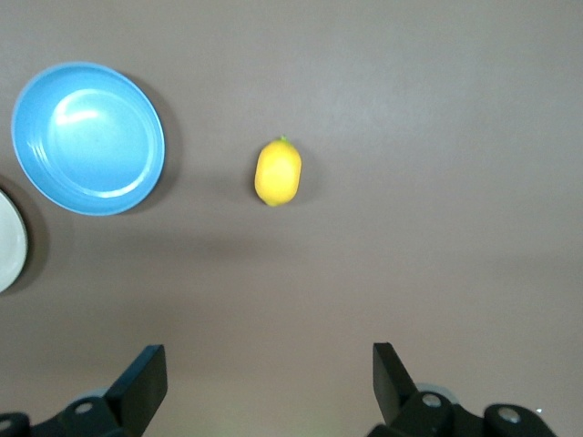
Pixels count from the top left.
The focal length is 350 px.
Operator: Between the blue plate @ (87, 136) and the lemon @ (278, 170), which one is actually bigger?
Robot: the blue plate
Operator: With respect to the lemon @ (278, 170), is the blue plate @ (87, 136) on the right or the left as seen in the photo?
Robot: left
